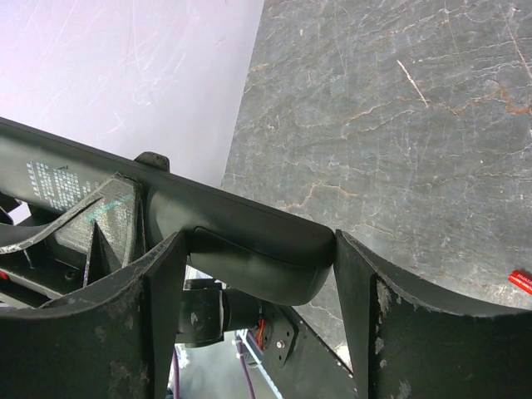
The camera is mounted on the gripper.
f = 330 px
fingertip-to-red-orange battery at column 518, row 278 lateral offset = right 18.5 cm
